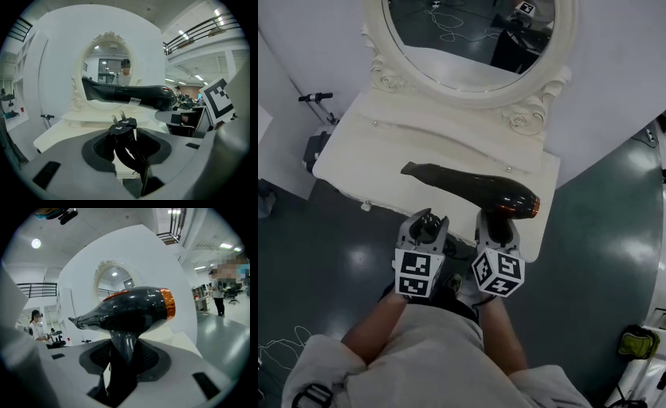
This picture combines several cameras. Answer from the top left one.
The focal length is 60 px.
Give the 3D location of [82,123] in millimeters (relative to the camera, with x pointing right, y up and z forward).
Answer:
(-350, -195, 401)

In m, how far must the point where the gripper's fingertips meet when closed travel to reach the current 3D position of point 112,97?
0.075

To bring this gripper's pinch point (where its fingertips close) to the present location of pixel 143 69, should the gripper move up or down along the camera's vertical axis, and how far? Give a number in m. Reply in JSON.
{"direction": "up", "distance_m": 0.331}

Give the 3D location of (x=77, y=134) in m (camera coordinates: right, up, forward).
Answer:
(-0.348, -0.253, 0.321)

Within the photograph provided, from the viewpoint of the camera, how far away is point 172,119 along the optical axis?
0.370ft

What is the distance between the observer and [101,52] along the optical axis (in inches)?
16.91

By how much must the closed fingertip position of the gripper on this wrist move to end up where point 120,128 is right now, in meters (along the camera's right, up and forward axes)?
(-0.017, 0.002, -0.014)

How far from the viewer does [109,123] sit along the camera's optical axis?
45.0 cm

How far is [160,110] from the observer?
16.1 centimetres

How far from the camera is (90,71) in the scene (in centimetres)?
45.5

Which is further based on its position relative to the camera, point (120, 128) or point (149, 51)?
point (149, 51)

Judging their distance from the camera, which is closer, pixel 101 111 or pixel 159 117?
pixel 159 117

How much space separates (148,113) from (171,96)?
46.9 cm

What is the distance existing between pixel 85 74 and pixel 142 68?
0.516 meters

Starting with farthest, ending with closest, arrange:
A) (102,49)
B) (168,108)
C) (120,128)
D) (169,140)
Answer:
(102,49) → (168,108) → (120,128) → (169,140)

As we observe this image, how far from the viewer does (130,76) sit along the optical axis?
0.490 metres

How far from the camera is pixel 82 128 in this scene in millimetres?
384

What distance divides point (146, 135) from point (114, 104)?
0.423 m

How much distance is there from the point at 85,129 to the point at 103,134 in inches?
17.58

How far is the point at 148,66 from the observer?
0.507 m

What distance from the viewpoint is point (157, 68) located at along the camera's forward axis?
21.27 inches

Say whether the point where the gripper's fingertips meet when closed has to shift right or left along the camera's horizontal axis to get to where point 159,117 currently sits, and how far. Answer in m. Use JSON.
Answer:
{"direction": "right", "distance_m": 0.090}

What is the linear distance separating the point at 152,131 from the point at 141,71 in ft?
1.703

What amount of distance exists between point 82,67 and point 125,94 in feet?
1.771

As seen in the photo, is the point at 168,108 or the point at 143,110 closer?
the point at 168,108

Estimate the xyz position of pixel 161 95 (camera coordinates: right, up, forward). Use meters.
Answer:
(0.098, 0.011, 0.146)

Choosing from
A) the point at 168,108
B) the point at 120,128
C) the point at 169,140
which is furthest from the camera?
the point at 168,108
